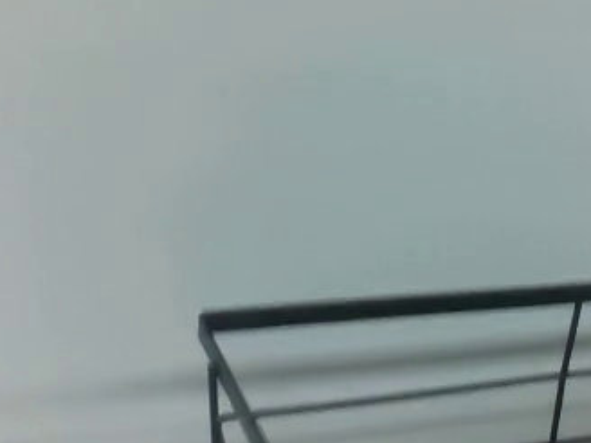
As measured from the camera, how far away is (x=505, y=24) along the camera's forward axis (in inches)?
21.68

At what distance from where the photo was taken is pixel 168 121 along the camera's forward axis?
21.10 inches

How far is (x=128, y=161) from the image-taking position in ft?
1.776

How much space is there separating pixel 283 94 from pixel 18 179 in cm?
13.5

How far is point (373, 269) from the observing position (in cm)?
59.9

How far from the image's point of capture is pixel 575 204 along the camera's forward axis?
60.9 centimetres

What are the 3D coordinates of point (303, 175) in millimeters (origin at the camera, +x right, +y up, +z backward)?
(4, 24, -564)

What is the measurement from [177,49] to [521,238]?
224mm

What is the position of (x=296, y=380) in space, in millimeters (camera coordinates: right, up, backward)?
(0, -92, -623)

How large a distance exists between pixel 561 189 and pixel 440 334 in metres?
0.108

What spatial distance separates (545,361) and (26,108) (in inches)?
13.36

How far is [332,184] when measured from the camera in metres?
0.571

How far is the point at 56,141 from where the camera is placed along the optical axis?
52.9 cm

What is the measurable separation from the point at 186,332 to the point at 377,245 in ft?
0.375

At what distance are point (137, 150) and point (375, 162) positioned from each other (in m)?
0.123

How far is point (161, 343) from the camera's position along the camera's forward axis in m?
0.591

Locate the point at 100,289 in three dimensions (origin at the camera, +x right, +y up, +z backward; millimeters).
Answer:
(-101, -35, -569)

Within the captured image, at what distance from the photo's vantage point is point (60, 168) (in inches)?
21.08
